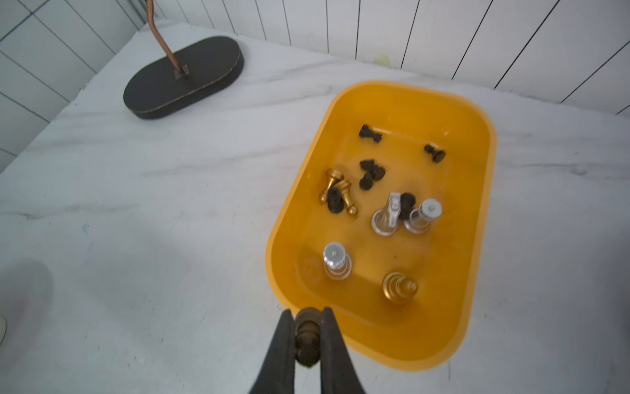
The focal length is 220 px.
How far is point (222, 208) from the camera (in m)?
0.29
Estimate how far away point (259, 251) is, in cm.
26.6
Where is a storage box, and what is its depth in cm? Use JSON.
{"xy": [406, 102], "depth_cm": 25.5}
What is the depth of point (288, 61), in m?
0.39
